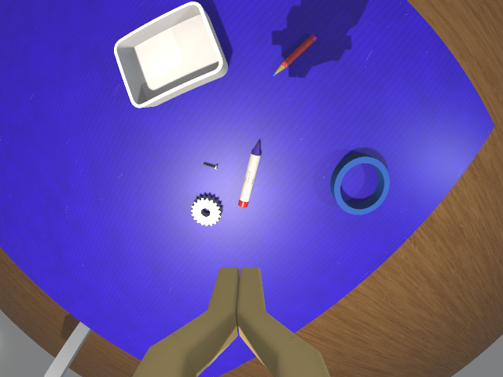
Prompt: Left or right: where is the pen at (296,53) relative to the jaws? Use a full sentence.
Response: To reach the pen at (296,53), the hand has to go right.

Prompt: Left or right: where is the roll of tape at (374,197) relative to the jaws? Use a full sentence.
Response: To reach the roll of tape at (374,197), the hand has to go right.

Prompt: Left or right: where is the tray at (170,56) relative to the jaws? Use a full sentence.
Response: To reach the tray at (170,56), the hand has to go left.

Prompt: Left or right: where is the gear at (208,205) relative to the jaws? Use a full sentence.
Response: To reach the gear at (208,205), the hand has to go left.

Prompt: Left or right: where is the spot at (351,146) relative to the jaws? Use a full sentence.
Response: To reach the spot at (351,146), the hand has to go right.

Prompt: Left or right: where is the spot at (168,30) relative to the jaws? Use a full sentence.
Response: To reach the spot at (168,30), the hand has to go left.

